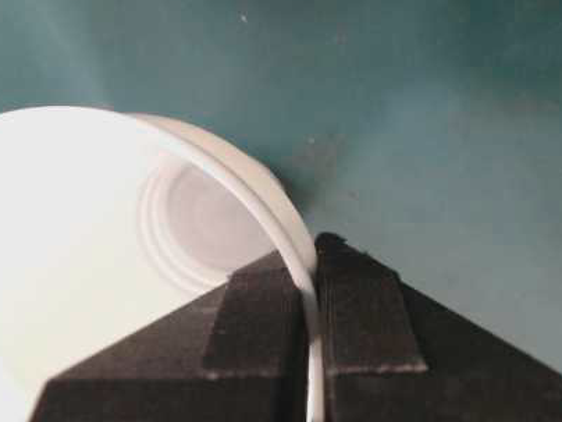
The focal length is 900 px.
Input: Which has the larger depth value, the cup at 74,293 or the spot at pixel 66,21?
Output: The spot at pixel 66,21
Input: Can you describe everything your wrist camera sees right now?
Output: My dark gripper fingers are closed on the rim of a white cup, with one finger inside it and the other outside. The cup fills much of the left side of the view, and I can see down to its round bottom. Behind it is a blue-green surface with a few small specks on it.
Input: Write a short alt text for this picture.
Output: A robot gripper with dark fingers pinches the rim of a white cup over a teal surface.
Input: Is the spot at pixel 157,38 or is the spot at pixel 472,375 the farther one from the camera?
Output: The spot at pixel 157,38
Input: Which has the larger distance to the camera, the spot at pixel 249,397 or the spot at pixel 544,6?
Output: The spot at pixel 544,6
